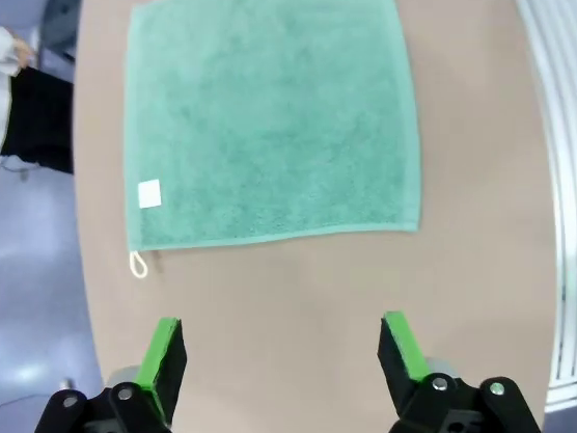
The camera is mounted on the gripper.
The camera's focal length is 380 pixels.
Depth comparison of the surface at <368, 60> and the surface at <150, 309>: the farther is the surface at <150, 309>.
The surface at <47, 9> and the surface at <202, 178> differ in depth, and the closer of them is the surface at <202, 178>.
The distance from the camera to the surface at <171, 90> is 43.3 cm.
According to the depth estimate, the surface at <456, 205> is 36.1 cm from the camera.
